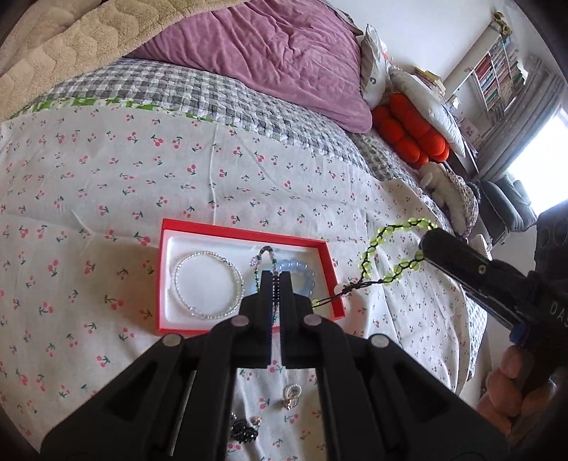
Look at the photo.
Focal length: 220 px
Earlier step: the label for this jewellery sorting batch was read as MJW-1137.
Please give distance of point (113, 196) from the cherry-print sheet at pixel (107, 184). Roughly 0.7 in.
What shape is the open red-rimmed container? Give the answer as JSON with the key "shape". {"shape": "rectangular"}
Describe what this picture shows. A black gripper reaches over a bed where a red-rimmed white box holds beaded loops, while a second black tool at the right holds a green and dark beaded strand.
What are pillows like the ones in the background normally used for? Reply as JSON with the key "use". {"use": "resting the head on"}
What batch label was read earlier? MJW-1137
